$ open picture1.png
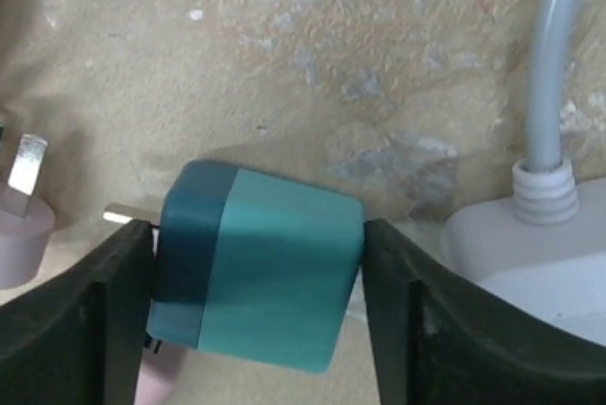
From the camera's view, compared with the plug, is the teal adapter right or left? Left
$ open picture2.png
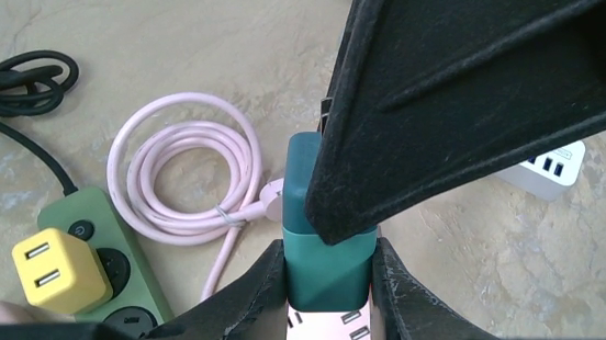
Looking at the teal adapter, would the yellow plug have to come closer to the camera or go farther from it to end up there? Closer
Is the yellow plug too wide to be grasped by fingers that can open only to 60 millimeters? No
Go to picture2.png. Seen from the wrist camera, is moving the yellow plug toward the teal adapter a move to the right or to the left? Right
